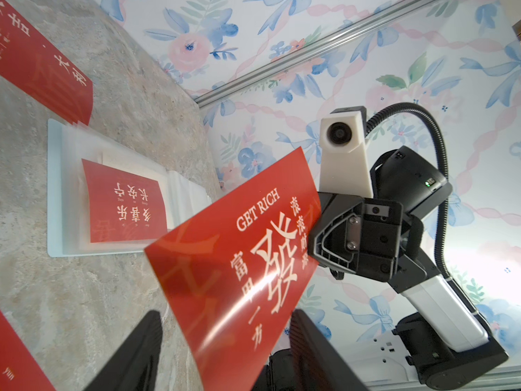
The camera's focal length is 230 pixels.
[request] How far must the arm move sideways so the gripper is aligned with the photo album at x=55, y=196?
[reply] It comes to 17.7 centimeters left.
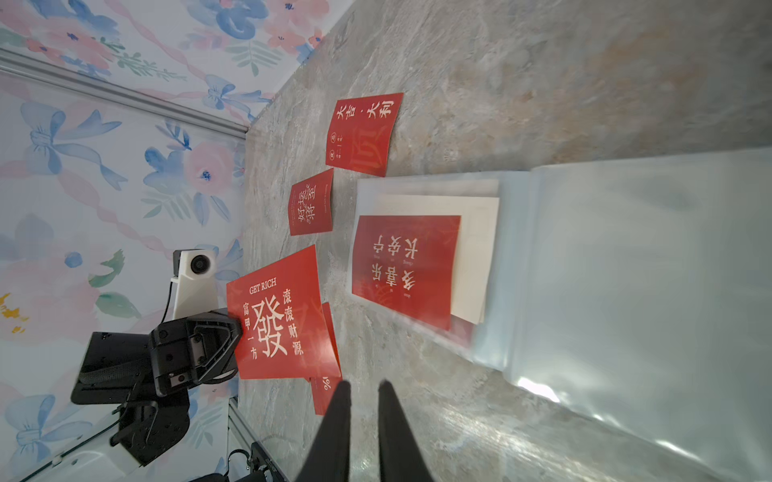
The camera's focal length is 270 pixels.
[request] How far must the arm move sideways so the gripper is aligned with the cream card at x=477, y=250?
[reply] It comes to 8.5 centimeters right.
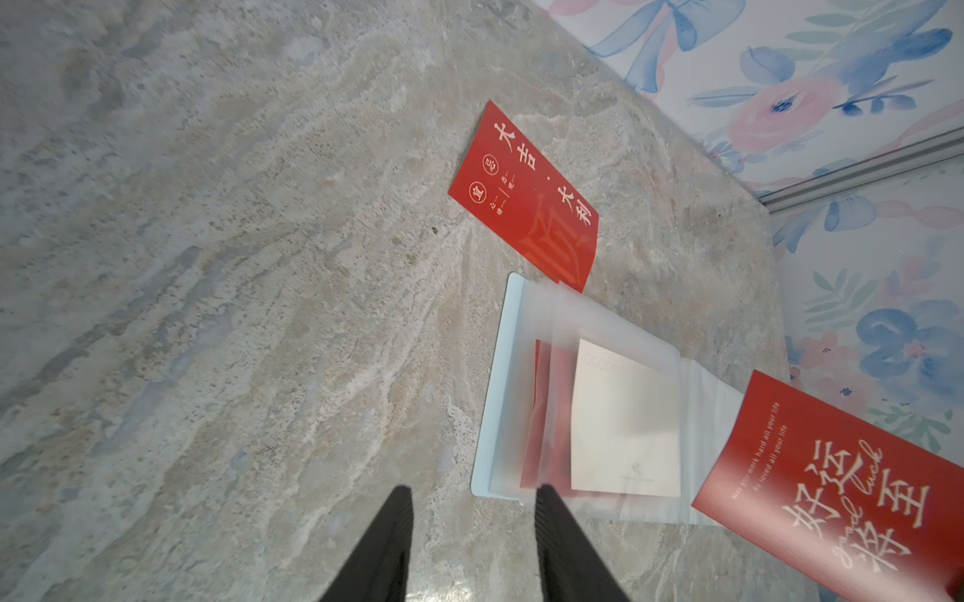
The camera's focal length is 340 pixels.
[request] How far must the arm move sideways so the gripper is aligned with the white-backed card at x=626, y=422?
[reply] It comes to 11.6 centimeters right.
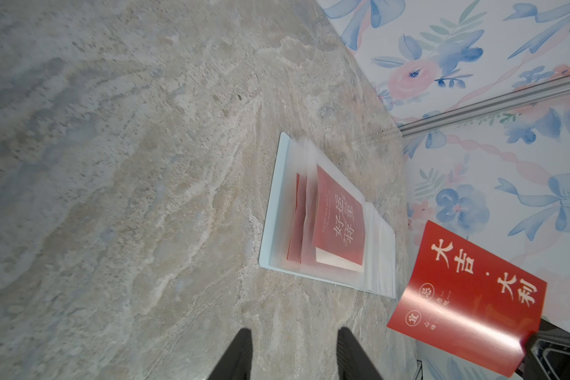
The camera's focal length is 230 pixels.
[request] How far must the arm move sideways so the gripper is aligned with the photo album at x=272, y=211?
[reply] It comes to 2.4 centimeters left.
